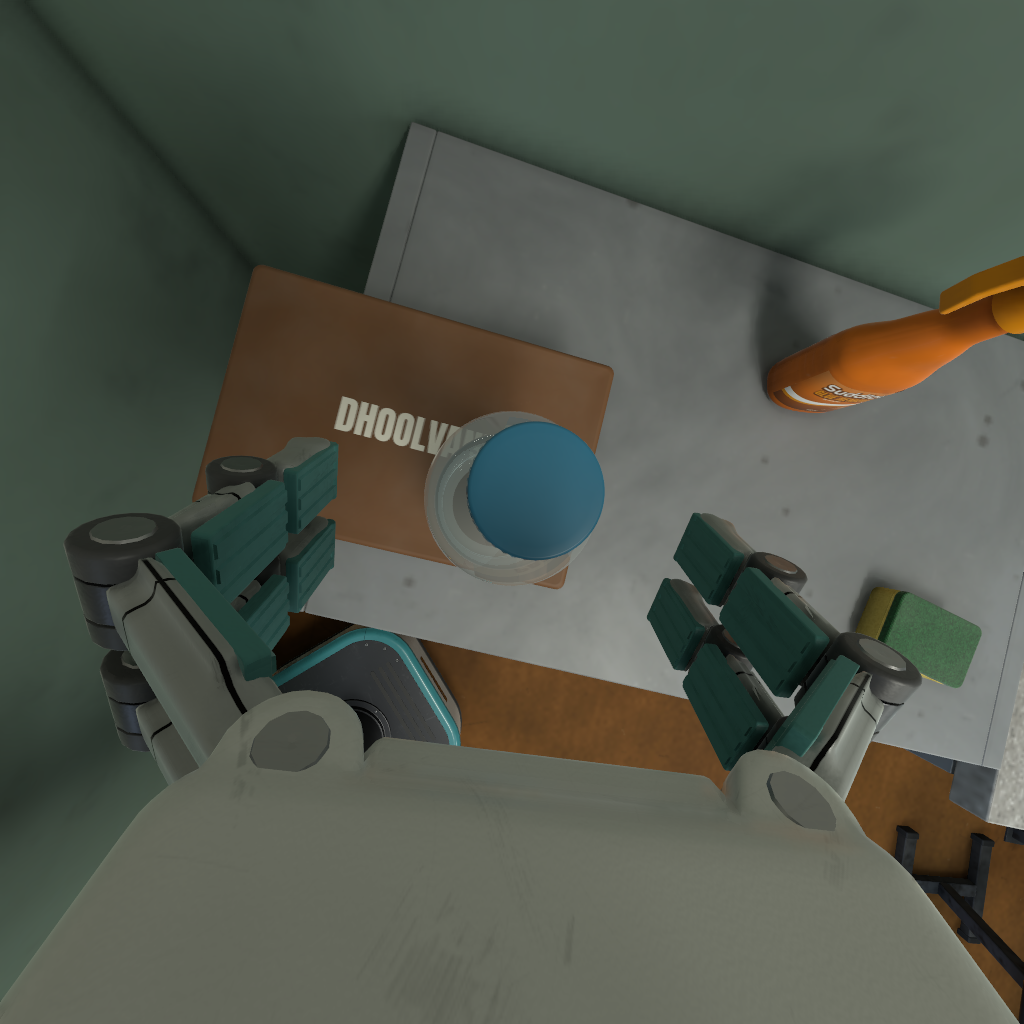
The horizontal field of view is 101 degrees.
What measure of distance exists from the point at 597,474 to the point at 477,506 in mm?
34

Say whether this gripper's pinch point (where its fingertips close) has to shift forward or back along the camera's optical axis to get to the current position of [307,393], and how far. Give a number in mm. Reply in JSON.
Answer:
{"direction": "forward", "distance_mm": 135}

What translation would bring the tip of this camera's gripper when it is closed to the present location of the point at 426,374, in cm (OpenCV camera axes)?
(-5.9, -10.6, 14.4)

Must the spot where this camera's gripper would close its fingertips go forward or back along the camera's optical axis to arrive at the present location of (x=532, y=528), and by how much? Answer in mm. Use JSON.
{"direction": "back", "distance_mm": 37}

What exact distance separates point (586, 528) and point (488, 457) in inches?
1.28

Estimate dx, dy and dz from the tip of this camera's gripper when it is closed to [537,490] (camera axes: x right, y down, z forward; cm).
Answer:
(0.8, -1.5, -3.7)

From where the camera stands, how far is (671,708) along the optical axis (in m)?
1.342

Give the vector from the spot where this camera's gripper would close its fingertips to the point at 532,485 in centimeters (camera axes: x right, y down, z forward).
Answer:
(0.6, -1.7, -3.7)

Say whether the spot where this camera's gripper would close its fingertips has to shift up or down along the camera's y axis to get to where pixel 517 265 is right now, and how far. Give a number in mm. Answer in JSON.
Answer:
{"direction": "up", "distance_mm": 238}

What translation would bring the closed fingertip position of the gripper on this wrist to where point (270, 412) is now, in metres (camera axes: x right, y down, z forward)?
(-0.162, -0.077, 0.132)

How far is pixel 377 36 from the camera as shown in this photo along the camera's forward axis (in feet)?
1.032

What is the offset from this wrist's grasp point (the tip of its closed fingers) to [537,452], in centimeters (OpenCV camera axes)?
(0.8, -2.6, -3.7)

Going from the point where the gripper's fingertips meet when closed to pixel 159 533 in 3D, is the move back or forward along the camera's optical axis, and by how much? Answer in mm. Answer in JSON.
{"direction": "back", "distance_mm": 76}

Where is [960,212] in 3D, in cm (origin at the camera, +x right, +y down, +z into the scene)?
(35.7, -23.9, 33.1)

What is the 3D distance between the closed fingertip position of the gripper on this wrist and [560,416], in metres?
0.177

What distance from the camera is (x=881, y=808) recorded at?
142.3cm

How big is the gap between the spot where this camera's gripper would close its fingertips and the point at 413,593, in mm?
249

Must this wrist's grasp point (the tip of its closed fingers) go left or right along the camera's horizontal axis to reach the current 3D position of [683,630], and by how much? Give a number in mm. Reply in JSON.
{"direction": "right", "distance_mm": 58}

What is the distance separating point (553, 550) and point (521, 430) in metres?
0.033

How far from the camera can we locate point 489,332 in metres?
0.296
